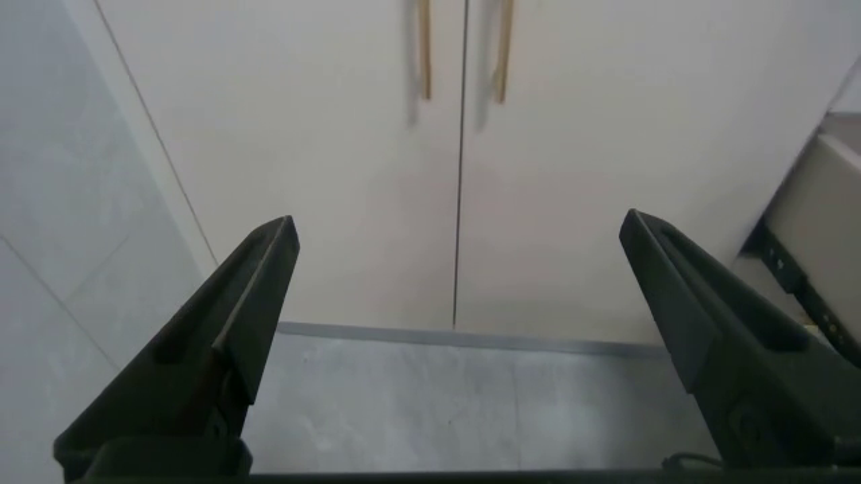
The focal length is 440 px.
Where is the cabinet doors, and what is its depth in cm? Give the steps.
Position in the image: (565, 175)
Edges: (463, 162), (784, 173)
Size in the image = √((784 − 463)² + (173 − 162)²) = 321 px
Real size ≈ 38.4 cm
Depth = focal length × real size ÷ size in the image = 440 × 38.4 ÷ 321 = 52.6 cm
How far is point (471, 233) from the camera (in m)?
0.621
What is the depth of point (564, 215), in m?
0.584
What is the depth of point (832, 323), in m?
0.450
